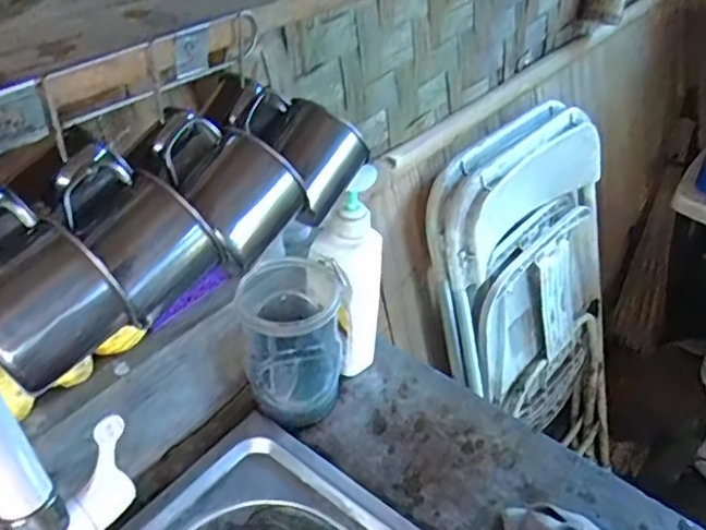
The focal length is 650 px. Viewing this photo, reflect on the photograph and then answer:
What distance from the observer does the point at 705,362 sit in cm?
146.0

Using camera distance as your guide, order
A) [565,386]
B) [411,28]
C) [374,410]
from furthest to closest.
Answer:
[565,386] > [411,28] > [374,410]

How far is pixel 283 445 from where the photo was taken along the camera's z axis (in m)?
0.642

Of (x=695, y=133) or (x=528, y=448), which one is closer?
(x=528, y=448)

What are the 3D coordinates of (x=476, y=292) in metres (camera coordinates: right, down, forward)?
(0.194, 0.044, 1.015)

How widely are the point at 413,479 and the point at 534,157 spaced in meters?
0.642

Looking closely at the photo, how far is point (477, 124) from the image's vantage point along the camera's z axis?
40.98 inches

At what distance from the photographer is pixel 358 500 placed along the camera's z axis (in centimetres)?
59.4

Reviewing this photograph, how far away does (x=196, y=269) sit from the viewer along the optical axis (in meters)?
0.362

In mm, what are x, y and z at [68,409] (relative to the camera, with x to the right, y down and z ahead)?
(-241, 122, 545)

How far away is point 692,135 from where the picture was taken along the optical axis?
5.596 ft

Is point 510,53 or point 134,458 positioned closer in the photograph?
point 134,458

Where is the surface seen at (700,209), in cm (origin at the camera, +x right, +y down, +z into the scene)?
(78.5, -12.5, 146.1)

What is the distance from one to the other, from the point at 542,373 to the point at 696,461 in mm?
670

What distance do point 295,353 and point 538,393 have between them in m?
0.676

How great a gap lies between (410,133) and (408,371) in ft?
1.264

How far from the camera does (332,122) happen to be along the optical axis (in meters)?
0.427

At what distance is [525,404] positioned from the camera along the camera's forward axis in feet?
3.702

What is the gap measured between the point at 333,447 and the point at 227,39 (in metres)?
0.408

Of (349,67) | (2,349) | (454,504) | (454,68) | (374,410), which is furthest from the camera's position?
(454,68)

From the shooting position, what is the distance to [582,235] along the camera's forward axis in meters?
1.193

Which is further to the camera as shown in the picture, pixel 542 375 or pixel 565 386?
pixel 565 386

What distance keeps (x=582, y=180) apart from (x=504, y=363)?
37.8cm
